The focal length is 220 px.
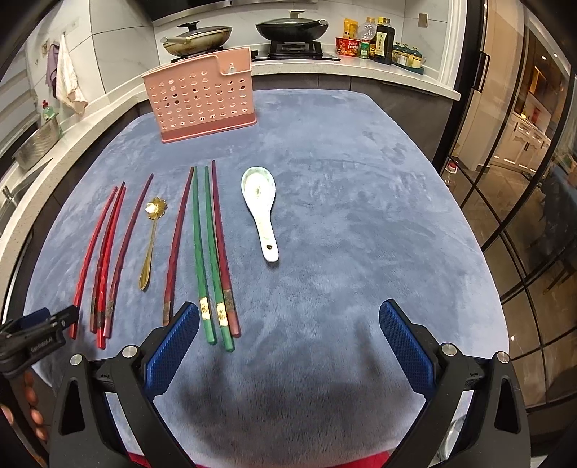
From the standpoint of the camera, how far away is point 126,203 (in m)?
0.25

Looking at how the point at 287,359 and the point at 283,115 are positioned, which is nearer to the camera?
the point at 287,359

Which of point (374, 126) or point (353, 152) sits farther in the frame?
point (374, 126)

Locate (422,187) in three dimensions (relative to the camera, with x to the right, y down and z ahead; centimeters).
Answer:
(18.0, -7.4, 25.8)

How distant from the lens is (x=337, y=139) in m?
0.32

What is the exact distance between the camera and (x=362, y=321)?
0.16 meters

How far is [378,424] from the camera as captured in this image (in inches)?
4.41

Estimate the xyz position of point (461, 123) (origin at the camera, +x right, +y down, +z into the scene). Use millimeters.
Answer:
(830, -577, 725)

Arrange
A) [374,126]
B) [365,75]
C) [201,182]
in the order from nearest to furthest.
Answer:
1. [201,182]
2. [374,126]
3. [365,75]

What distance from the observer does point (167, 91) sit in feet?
0.87

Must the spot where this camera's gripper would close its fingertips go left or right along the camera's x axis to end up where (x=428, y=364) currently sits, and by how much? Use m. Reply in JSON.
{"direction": "right", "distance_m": 0.049}

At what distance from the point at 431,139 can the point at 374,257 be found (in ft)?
3.25

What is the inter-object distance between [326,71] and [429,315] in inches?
30.40

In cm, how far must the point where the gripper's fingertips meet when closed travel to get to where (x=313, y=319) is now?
4.8

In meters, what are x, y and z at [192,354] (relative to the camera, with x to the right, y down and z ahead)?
(-0.077, 0.089, 0.149)

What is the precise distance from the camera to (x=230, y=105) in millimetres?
319

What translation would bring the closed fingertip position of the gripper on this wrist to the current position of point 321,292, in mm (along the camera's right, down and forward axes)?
(25, 5, 50)

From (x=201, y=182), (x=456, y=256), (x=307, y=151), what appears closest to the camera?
(x=456, y=256)

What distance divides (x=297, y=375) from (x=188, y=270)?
0.438 feet

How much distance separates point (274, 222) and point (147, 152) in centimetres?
31.1

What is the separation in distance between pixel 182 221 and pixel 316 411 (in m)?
0.22

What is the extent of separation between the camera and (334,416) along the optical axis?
120 mm

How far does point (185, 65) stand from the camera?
234 mm

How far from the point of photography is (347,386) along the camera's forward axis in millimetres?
134

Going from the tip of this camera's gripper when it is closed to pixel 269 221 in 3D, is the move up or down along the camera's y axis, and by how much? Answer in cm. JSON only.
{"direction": "up", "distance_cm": 5.7}

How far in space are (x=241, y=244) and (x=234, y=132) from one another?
0.779 ft

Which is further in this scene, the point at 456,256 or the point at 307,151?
the point at 307,151
